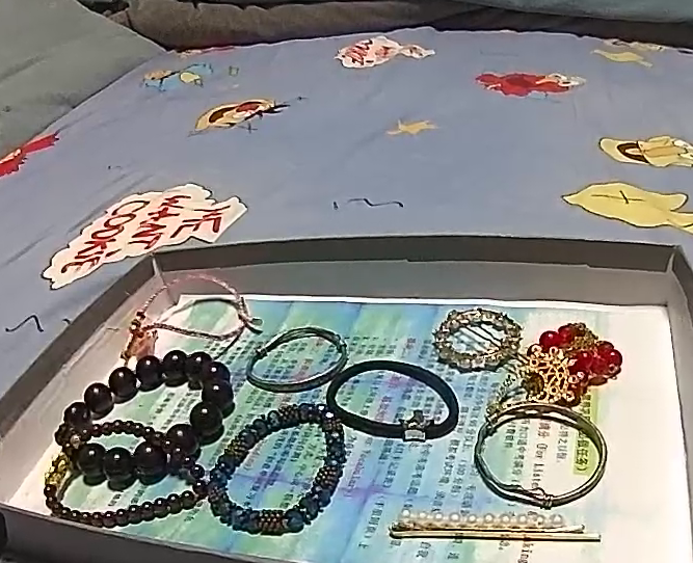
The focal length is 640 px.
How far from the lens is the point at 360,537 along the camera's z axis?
20.1cm

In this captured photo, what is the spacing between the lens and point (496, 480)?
20.9 centimetres

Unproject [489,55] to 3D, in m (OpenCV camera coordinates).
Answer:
(0.189, -0.335, 0.878)

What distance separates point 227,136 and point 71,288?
30.1 centimetres

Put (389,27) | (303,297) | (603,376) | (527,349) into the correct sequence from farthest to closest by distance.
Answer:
(389,27), (303,297), (527,349), (603,376)

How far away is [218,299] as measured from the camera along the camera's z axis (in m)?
0.366

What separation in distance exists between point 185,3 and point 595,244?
120.0 centimetres

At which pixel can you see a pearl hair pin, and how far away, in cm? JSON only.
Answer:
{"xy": [491, 521], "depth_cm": 19.4}

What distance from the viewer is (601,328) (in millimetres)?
275

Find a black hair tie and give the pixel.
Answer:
(393,397)

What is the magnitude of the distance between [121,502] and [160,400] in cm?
6.4

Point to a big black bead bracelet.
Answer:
(143, 412)

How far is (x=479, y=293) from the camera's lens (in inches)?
12.28

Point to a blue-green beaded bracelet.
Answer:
(278, 475)

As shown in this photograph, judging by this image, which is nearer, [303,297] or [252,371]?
[252,371]

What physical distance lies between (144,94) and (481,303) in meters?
0.777

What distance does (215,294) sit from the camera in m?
0.367

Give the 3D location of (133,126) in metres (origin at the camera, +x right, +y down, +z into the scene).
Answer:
(-0.280, -0.209, 0.786)

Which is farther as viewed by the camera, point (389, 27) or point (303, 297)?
point (389, 27)

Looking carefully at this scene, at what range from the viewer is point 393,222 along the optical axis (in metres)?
0.414

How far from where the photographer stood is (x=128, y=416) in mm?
290
